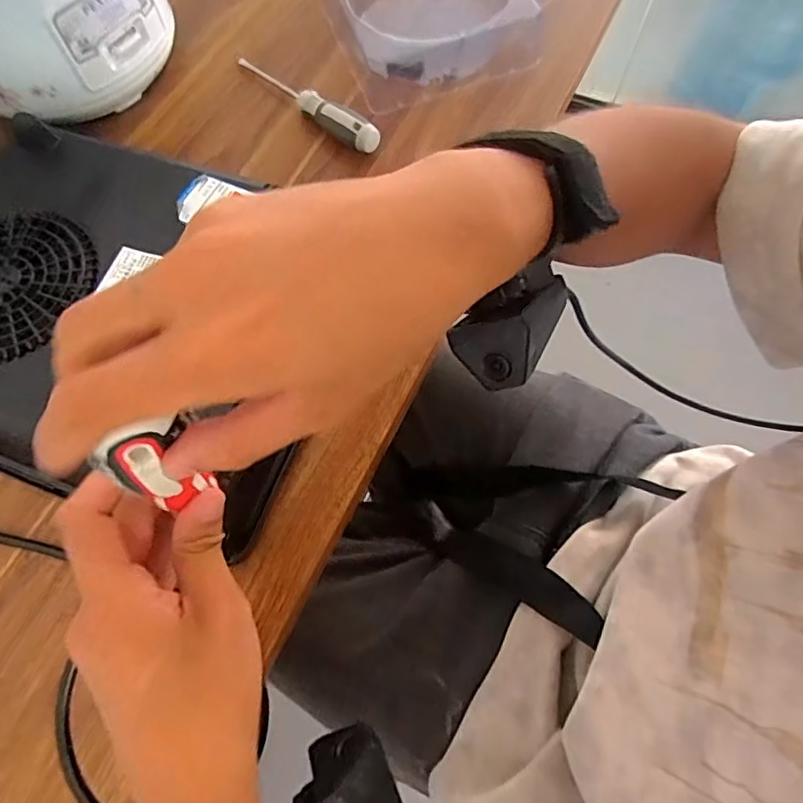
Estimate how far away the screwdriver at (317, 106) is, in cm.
50.0
